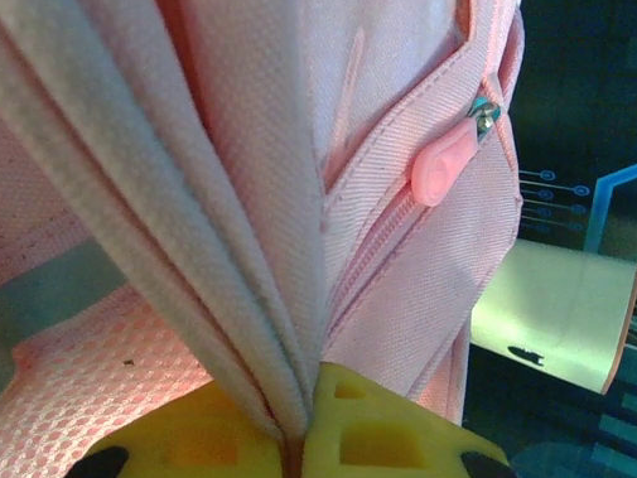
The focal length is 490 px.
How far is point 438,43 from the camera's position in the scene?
150 mm

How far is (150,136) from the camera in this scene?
2.43 inches

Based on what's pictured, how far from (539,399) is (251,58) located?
81.4 centimetres

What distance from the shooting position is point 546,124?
1.834 ft

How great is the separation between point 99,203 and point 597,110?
0.571 m

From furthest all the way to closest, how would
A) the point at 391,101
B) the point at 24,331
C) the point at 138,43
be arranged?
the point at 391,101 > the point at 24,331 > the point at 138,43

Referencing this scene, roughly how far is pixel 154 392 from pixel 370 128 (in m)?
0.085

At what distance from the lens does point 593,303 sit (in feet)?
1.800

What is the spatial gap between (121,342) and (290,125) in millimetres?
52

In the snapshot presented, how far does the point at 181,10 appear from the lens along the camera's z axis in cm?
6.8

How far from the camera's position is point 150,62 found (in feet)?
0.199

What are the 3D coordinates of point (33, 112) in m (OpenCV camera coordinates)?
(-0.033, -0.015, 0.054)

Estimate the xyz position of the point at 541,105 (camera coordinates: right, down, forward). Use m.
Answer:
(0.242, -0.146, 0.542)

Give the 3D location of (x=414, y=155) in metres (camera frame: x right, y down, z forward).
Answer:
(0.029, -0.026, 0.152)

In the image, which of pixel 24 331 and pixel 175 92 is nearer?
pixel 175 92

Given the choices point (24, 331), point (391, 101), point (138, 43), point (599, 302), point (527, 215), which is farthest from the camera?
point (527, 215)

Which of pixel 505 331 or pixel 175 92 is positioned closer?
pixel 175 92

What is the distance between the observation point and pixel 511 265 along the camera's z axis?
1.964ft

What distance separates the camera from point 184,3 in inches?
2.64

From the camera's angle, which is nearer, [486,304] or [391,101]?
[391,101]

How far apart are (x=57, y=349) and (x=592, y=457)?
0.796 metres

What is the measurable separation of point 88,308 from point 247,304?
3.6 cm

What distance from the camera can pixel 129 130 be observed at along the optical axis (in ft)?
0.193
